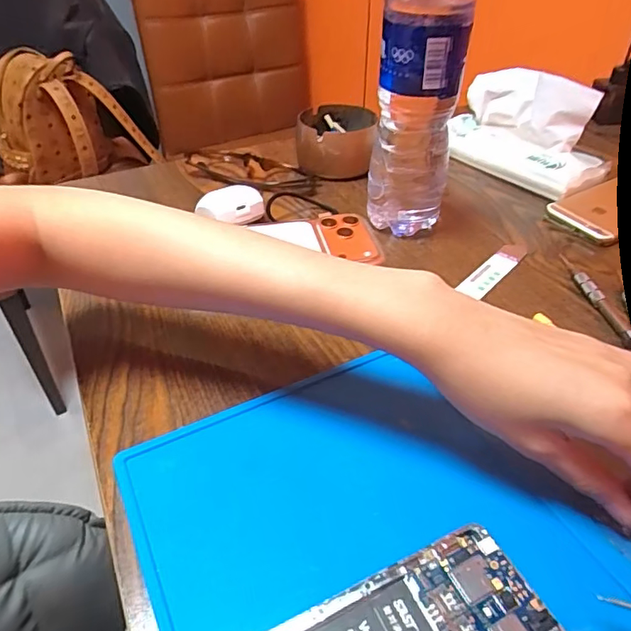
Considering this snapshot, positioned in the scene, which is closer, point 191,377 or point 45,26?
point 191,377

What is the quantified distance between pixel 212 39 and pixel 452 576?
1.347 meters

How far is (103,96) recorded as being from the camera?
3.576 feet

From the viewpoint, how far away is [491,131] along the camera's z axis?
1.895 ft

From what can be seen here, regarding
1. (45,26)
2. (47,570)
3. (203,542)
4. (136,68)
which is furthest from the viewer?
(136,68)

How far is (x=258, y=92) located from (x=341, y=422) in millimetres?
1254

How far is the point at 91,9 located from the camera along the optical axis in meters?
1.194

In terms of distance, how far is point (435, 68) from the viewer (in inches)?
14.35

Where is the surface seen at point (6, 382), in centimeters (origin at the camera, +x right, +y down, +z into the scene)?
(-82.1, 18.0, 139.5)

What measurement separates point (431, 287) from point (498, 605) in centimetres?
14.2

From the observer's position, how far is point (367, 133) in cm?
51.8

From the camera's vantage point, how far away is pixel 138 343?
14.32 inches

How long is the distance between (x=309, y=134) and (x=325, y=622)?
0.447 meters

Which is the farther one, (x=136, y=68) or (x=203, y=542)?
(x=136, y=68)

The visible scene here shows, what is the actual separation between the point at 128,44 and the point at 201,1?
207 millimetres

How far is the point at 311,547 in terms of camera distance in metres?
0.251

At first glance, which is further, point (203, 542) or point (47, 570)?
point (47, 570)

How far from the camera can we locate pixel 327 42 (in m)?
1.407

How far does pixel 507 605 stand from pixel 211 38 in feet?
4.479

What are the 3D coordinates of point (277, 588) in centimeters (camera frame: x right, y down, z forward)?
(-1.7, 12.3, 23.6)

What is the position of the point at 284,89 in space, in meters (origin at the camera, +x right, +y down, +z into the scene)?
(-0.081, -0.599, 1.382)

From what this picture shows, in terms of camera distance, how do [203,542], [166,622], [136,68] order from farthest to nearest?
[136,68]
[203,542]
[166,622]

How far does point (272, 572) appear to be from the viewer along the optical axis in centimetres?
24.1
